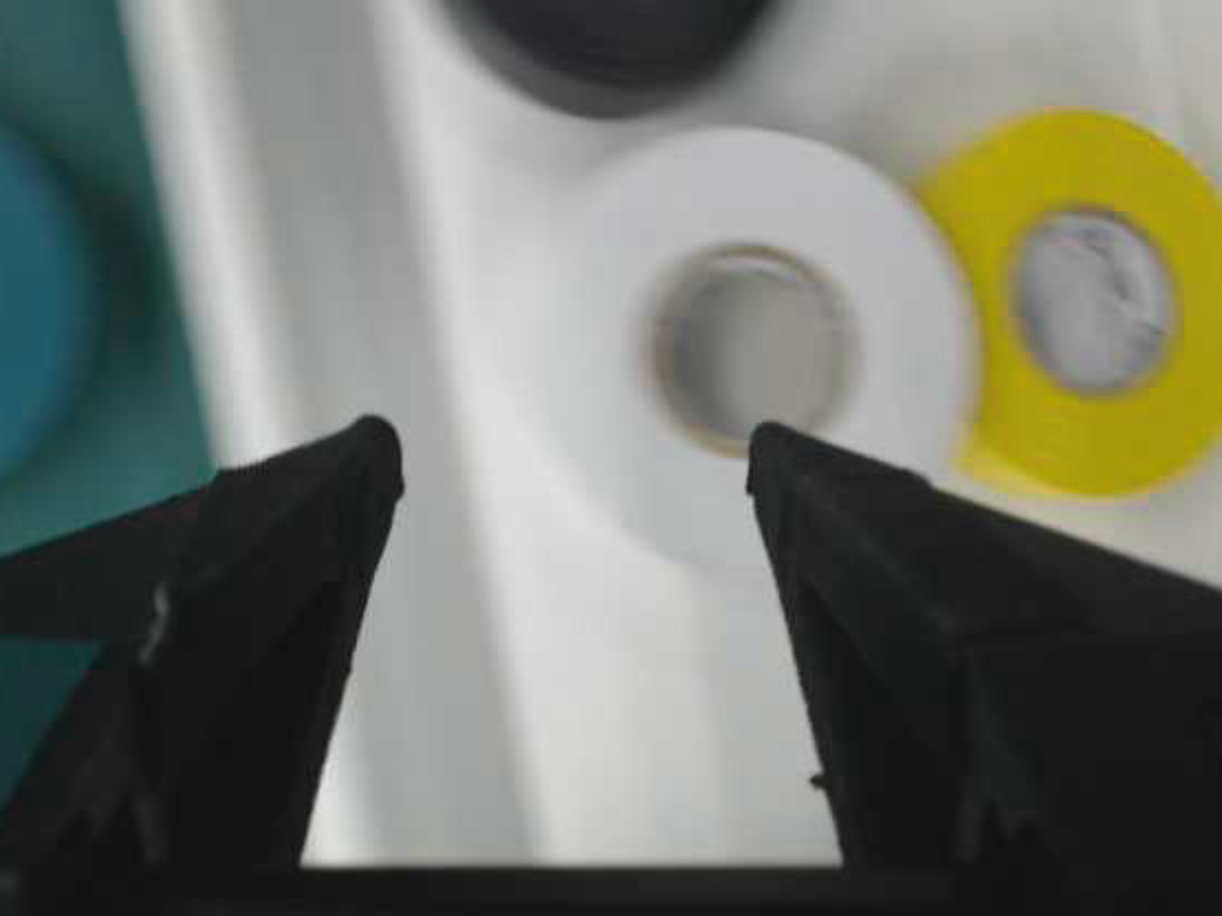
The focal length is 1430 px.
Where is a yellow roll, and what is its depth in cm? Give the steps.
Position in the image: (1049, 437)
Edges: (1066, 111), (1126, 491)
Apparent span = sqrt((1126 - 1066)^2 + (491 - 111)^2) = 385 px
Real span ≈ 7.2 cm
Depth = focal length * real span / apparent span = 1430 * 7.2 / 385 = 26.7 cm
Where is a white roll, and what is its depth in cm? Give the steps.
Position in the image: (765, 227)
Edges: (549, 426), (942, 241)
Apparent span = sqrt((942 - 549)^2 + (426 - 241)^2) = 434 px
Real span ≈ 7.3 cm
Depth = focal length * real span / apparent span = 1430 * 7.3 / 434 = 24.1 cm
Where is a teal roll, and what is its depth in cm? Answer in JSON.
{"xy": [7, 309], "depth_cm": 22.6}
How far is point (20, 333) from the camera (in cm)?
22.6
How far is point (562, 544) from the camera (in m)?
0.26
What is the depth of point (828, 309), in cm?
24.0
